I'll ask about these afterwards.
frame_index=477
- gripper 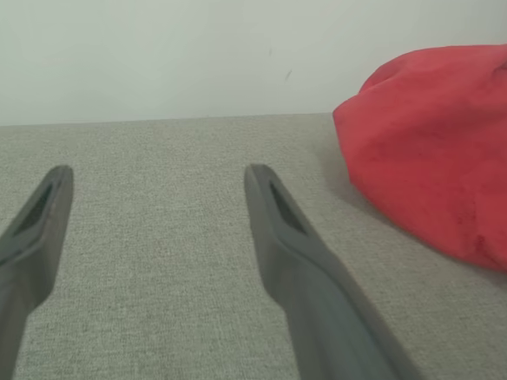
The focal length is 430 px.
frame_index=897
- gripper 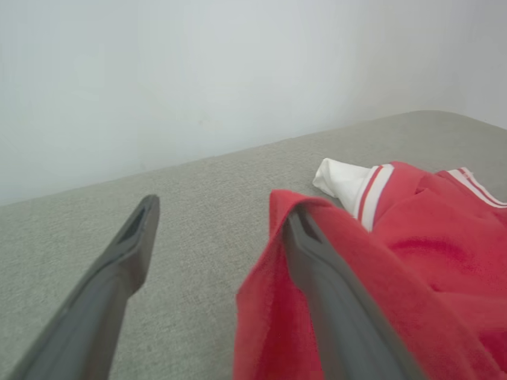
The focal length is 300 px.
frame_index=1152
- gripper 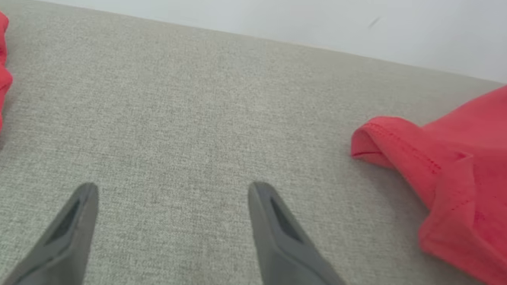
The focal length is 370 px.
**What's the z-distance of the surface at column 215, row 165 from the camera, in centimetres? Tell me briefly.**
Around 20.8 cm.

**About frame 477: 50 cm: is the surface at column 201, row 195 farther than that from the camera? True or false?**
False

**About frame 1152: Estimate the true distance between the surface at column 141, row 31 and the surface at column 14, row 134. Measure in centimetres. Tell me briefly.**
20.2 cm or so.

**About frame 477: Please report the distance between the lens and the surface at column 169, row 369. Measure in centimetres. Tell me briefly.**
Maybe 20.8 cm.

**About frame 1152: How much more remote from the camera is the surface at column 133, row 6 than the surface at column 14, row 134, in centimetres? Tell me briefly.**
Approximately 36.0 cm.

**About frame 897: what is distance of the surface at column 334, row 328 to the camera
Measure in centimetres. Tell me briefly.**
I'd estimate 6.6 cm.

